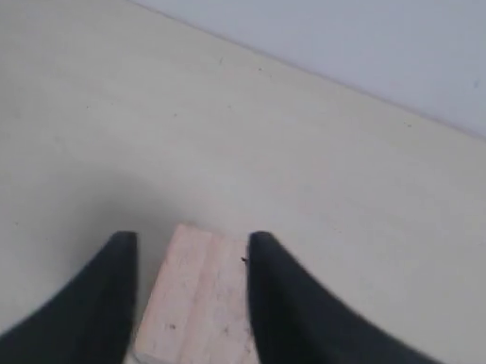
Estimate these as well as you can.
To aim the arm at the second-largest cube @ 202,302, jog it 0.6 centimeters right and 6.8 centimeters down.
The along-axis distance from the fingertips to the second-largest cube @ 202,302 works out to 6.6 centimeters.
